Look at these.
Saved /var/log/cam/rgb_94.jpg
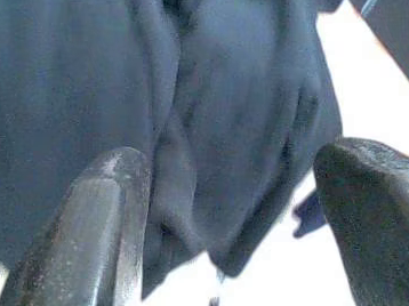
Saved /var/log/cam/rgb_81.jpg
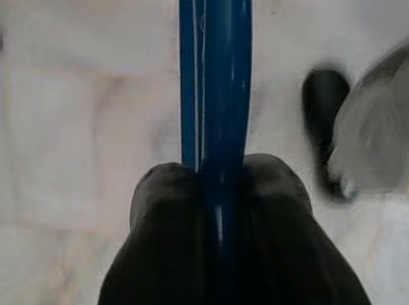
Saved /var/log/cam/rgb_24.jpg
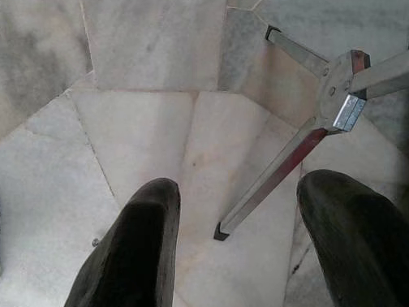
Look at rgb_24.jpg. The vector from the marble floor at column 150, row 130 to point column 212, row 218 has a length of 21.1 cm.
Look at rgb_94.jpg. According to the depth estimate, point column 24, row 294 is 5.7 cm from the camera.
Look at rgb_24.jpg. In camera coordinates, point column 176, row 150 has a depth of 63.1 cm.
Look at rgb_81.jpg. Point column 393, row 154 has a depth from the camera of 26.5 cm.
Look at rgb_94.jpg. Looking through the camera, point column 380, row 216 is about 7.5 cm away.
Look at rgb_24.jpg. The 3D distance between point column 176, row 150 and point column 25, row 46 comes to 33.4 cm.
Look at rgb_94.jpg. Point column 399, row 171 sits 7.5 cm from the camera.
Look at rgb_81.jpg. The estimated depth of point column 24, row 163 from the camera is 66.5 cm.
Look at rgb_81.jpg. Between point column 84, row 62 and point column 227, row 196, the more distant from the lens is point column 84, row 62.
